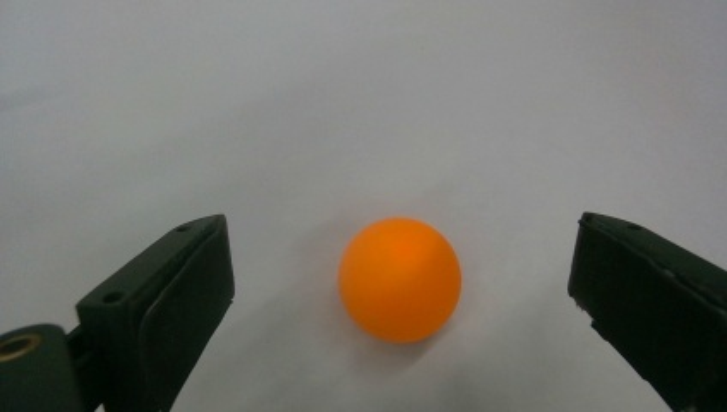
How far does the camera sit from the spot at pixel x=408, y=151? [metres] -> 0.173
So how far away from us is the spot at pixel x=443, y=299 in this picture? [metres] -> 0.112
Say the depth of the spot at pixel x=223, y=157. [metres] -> 0.160
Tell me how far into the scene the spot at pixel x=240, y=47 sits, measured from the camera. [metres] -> 0.190
